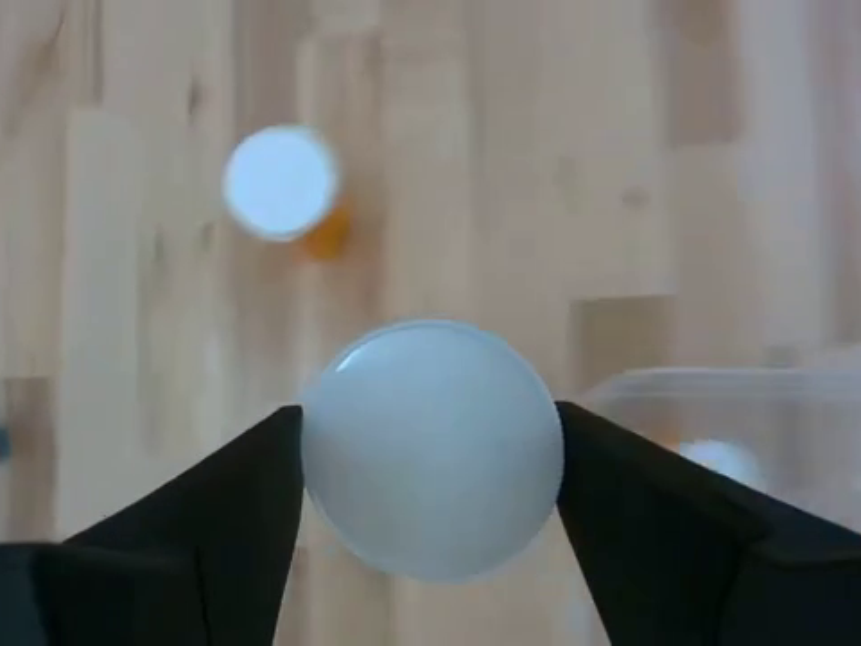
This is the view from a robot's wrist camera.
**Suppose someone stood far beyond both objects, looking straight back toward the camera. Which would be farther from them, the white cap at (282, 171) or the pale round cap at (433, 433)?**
the pale round cap

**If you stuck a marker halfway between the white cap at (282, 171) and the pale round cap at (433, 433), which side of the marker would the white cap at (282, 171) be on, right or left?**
left

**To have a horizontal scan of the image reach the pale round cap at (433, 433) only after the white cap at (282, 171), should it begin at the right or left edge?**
left

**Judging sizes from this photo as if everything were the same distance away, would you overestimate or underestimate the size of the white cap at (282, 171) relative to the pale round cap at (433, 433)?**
underestimate

